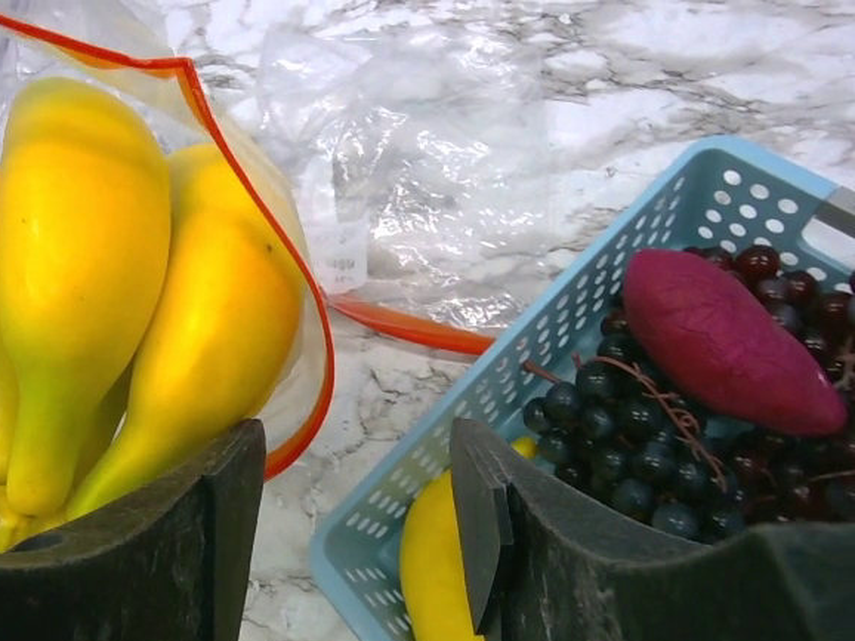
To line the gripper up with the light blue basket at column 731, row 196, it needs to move 189mm to the right.
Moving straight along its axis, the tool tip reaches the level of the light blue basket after 170mm.
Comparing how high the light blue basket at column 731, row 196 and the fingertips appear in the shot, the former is higher.
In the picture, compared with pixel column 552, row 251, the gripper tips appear lower.
